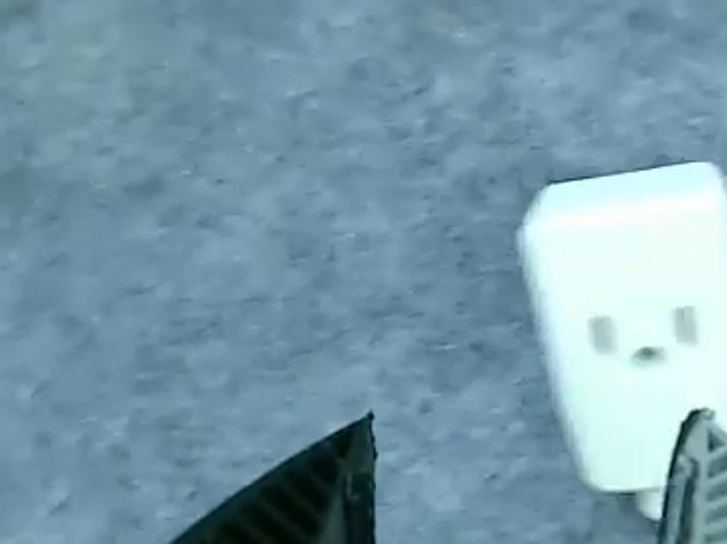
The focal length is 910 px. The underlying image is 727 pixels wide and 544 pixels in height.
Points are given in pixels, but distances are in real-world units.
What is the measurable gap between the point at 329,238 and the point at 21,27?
0.209 ft

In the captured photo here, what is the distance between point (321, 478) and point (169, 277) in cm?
6.9

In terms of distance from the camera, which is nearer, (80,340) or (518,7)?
(518,7)

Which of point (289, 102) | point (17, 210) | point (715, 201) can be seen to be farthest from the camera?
point (17, 210)

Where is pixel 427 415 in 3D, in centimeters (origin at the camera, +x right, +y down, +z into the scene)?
(1.2, 2.7, 16.9)

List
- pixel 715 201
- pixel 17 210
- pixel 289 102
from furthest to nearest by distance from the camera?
pixel 17 210
pixel 289 102
pixel 715 201

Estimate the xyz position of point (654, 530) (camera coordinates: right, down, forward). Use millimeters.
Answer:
(53, 47, 163)

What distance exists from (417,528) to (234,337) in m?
0.052

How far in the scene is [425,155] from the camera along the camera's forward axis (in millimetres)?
153

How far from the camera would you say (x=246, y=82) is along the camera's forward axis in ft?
0.515

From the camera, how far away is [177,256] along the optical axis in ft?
0.564

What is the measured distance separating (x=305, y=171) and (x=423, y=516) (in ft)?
0.232

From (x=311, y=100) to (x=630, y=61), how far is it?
0.169ft

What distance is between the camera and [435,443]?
0.170m

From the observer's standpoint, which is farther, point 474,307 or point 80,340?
point 80,340

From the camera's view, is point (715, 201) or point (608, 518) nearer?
point (715, 201)

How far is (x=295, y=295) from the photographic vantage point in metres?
0.168

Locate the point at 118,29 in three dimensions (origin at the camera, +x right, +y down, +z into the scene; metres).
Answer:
(-0.041, -0.040, 0.160)

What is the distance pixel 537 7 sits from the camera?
0.460 feet

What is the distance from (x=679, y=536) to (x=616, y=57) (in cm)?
7.4

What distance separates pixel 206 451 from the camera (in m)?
0.186

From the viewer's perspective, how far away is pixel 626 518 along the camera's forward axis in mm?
164

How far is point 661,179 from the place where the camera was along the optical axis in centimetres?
14.0
